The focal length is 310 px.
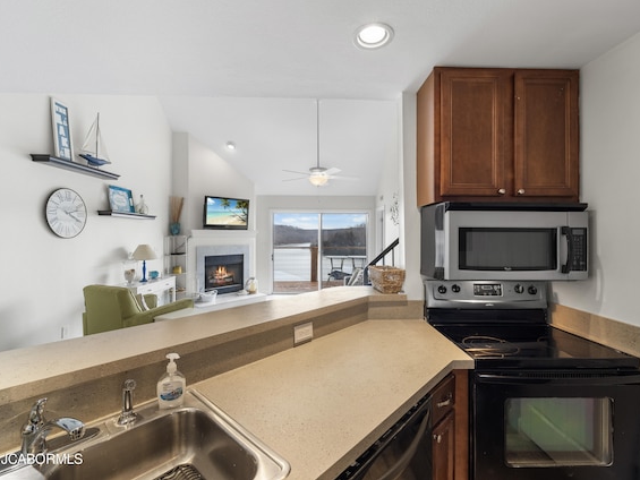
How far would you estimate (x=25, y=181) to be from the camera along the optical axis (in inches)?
109

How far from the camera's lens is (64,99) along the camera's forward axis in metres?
3.25

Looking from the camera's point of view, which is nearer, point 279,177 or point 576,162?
point 576,162

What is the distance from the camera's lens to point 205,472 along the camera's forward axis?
0.87 metres

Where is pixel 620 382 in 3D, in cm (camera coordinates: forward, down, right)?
(126, 58, 122)

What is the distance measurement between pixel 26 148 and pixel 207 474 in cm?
340

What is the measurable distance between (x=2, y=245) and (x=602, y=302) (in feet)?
13.8

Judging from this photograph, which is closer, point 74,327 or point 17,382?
point 17,382

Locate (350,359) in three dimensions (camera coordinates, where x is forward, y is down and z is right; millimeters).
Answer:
(1297, 499, 127)

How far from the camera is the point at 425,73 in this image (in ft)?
5.42

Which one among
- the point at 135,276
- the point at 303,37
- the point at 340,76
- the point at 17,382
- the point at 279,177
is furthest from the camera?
the point at 279,177

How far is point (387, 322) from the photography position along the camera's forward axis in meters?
1.82

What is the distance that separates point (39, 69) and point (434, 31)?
6.05 feet

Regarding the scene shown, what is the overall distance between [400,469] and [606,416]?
991 mm

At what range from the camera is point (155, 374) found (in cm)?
99

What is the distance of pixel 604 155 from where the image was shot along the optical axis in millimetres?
1520

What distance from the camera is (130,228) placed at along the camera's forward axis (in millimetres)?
4262

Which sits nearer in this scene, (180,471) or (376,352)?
(180,471)

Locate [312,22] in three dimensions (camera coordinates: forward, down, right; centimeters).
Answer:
(122, -86, -3)

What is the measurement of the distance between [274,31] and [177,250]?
4.91m

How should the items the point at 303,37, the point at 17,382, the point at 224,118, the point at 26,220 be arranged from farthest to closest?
the point at 224,118
the point at 26,220
the point at 303,37
the point at 17,382

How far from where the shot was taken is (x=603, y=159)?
5.01 ft

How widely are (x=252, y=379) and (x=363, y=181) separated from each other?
577 centimetres
